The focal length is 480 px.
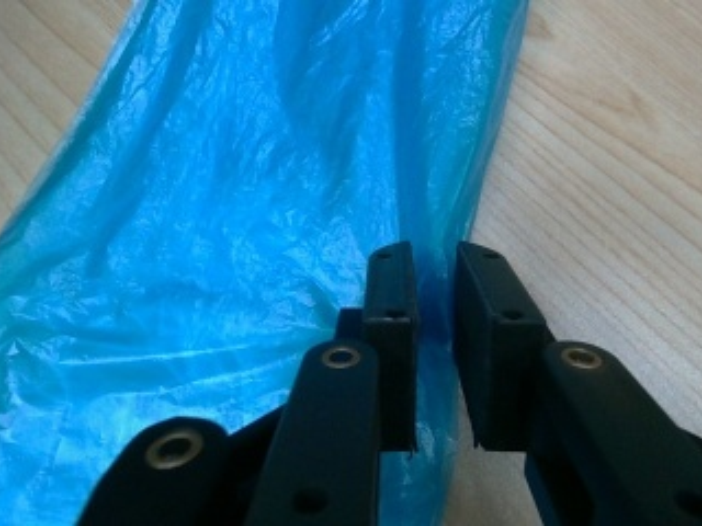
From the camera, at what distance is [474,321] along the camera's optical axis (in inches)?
3.10

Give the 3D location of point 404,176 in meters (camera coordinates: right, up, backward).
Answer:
(0.012, 0.019, -0.103)

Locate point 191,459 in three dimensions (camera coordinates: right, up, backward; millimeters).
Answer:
(-18, -23, -57)

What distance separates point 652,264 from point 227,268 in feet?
0.342

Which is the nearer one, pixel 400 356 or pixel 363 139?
pixel 400 356

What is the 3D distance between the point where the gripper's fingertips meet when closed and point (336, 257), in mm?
22

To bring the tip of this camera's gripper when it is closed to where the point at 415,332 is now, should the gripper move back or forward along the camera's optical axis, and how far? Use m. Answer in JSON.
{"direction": "back", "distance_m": 0.038}

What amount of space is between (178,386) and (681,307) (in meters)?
0.116

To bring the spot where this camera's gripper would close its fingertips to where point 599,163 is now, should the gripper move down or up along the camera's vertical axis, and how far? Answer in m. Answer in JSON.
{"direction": "up", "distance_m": 0.033}

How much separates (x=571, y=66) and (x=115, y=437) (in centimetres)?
14.4

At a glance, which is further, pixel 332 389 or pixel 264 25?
pixel 264 25

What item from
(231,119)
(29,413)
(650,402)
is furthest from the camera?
(231,119)

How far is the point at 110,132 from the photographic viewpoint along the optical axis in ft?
0.421

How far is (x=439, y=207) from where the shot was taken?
0.327 ft

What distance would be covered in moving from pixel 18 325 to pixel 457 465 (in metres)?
0.101

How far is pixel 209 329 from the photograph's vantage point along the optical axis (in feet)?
0.368

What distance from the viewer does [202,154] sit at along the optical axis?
0.125 meters

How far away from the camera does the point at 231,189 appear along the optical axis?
0.402 feet

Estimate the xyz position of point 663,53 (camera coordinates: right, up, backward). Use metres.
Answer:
(0.090, 0.061, -0.131)

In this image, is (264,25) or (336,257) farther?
(264,25)

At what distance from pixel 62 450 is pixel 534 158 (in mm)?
129

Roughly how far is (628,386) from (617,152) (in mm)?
84

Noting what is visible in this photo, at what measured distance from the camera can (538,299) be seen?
11.1cm

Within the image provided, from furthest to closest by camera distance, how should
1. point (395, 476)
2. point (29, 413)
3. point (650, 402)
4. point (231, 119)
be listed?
point (231, 119) > point (29, 413) > point (395, 476) > point (650, 402)

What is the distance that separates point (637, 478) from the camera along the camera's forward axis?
4.6 centimetres

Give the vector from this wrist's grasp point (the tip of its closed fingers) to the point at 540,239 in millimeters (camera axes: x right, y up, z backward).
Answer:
(30, 12, -4)

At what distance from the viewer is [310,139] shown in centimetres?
12.6
